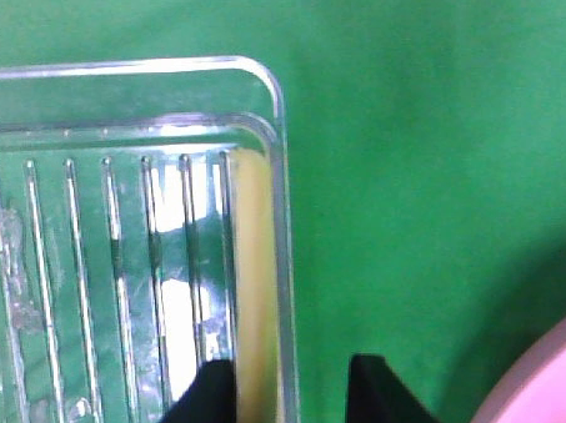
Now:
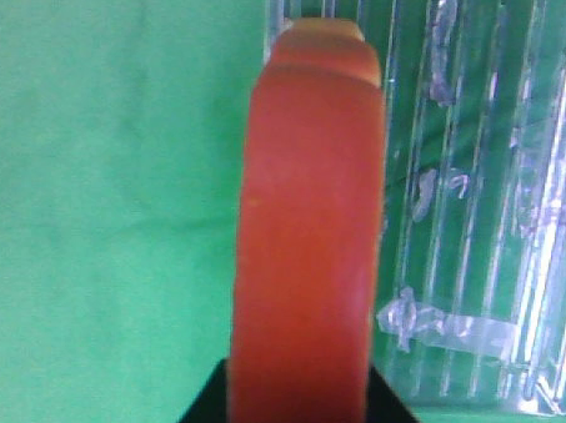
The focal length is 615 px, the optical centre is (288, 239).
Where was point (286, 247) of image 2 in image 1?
out of view
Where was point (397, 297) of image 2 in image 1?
out of view
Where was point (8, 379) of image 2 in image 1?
out of view
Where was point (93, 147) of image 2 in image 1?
out of view
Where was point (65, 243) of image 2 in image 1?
out of view
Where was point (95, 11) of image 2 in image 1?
out of view
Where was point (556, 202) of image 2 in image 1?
out of view
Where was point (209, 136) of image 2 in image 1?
out of view
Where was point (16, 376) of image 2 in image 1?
out of view
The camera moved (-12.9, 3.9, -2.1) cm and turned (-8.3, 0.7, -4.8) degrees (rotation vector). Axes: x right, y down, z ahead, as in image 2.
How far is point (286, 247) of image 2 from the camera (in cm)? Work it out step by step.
In image 1: out of view, so can't triangulate
Depth ≈ 7.7 cm
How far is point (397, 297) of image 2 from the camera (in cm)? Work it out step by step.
In image 1: out of view, so can't triangulate
Depth ≈ 22.8 cm
